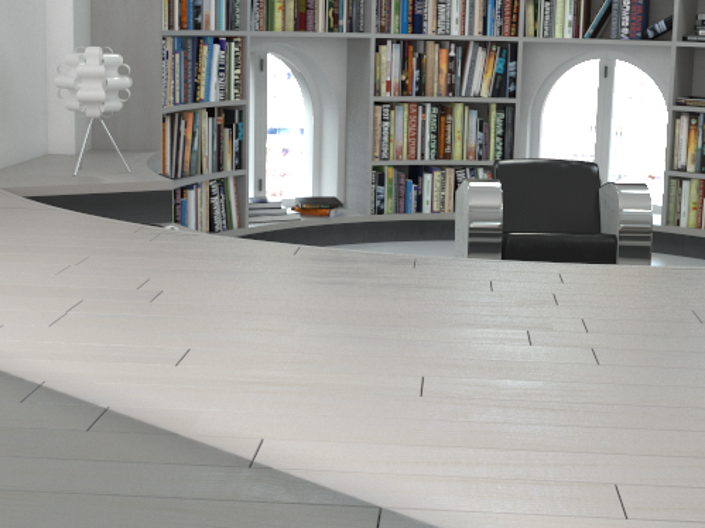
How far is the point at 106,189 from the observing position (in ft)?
16.3

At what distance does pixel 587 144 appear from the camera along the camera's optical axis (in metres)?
31.7

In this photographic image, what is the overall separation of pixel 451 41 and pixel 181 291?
16.2 feet

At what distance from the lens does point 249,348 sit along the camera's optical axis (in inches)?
100

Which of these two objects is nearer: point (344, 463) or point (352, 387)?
point (344, 463)

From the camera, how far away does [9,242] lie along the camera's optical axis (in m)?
3.65

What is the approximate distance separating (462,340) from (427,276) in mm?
676

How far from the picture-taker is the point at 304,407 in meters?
2.16

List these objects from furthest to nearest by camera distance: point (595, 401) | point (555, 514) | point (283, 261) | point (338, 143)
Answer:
1. point (338, 143)
2. point (283, 261)
3. point (595, 401)
4. point (555, 514)

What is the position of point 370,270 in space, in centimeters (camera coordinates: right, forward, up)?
(5, 335, -2)

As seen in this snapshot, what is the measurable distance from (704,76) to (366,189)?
85.8 inches

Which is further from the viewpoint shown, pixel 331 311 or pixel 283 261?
pixel 283 261

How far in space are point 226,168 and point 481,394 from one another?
4888 mm

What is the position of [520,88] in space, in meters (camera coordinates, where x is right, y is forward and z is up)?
(1.04, 7.69, 1.09)

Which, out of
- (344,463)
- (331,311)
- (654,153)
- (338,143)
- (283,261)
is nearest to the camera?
(344,463)

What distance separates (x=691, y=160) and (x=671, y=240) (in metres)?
0.50

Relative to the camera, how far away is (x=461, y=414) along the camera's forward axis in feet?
7.02

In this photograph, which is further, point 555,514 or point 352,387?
point 352,387

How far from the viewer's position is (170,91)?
6.30 m

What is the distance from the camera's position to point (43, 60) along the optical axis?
5811 mm

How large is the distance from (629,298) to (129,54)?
12.0 ft

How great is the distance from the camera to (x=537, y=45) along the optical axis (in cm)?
797

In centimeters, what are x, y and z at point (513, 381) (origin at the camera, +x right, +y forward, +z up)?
(30, 234, -22)
